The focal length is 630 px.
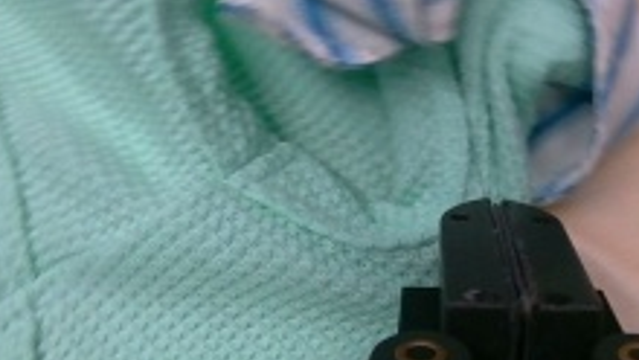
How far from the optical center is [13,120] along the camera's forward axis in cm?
11.4

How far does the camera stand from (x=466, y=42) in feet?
0.34

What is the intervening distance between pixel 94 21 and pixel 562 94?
0.08 metres

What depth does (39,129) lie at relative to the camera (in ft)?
0.37

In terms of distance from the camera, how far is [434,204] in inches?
3.95

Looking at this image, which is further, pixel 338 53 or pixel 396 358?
pixel 338 53

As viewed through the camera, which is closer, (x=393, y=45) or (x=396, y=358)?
(x=396, y=358)

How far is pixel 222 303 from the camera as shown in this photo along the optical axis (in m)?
0.10

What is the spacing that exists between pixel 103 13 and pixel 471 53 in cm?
5.9

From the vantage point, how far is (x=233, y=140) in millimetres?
104

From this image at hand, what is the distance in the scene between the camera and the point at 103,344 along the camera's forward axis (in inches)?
3.77

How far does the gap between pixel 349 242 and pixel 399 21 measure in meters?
0.03

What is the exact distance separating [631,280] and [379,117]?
5.5cm

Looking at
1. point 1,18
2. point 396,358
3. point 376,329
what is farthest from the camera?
point 1,18

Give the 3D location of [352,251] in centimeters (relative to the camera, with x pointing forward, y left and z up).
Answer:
(9.6, -0.5, -1.1)

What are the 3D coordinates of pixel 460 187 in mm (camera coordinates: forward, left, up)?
(100, -23, -1)

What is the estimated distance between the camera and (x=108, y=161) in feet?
0.35

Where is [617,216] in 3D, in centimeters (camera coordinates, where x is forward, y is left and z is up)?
(11.4, -5.7, -0.7)

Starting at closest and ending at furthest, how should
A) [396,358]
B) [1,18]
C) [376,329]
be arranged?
[396,358] → [376,329] → [1,18]

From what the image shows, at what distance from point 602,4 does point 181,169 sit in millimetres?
72

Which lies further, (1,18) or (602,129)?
(1,18)

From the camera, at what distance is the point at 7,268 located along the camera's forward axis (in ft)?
0.33

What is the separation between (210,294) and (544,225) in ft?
0.16
